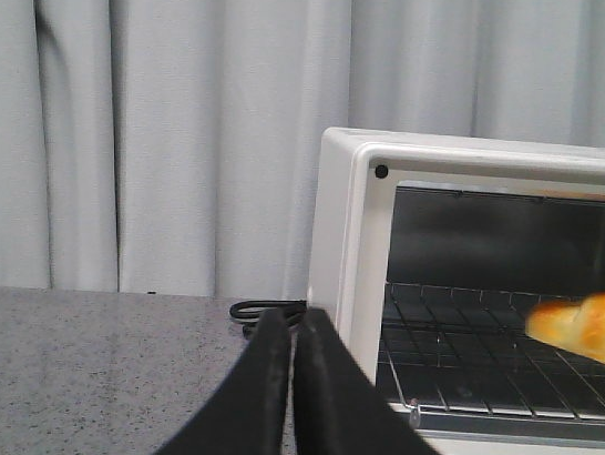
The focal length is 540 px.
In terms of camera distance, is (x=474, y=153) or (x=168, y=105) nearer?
(x=474, y=153)

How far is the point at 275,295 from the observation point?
64.2 centimetres

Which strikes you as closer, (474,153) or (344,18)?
(474,153)

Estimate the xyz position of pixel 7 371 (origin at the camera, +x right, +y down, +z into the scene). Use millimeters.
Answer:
(-240, 116, 454)

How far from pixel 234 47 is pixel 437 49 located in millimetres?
217

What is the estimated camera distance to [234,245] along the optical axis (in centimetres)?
63.0

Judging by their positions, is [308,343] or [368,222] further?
[368,222]

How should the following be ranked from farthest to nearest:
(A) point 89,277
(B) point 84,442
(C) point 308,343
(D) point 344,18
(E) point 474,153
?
(A) point 89,277, (D) point 344,18, (B) point 84,442, (E) point 474,153, (C) point 308,343

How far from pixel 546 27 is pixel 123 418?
0.538 meters

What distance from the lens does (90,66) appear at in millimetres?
561

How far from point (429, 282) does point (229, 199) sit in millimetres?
245

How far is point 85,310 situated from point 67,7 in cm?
31.5

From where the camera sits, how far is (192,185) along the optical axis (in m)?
0.601

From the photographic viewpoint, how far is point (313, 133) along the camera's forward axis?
57.2 centimetres

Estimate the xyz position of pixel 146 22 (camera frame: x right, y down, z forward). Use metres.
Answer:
(-0.162, -0.212, 0.556)

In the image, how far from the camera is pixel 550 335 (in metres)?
0.371

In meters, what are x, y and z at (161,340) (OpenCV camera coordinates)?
(-0.134, 0.106, 0.526)

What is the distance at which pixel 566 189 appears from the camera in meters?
0.330

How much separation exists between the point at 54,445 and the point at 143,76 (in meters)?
0.363

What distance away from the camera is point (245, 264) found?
635mm

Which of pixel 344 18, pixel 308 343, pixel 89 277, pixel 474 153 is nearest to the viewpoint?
pixel 308 343

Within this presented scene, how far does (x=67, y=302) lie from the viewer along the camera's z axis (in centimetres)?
59.9

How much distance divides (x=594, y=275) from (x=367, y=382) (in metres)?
0.516
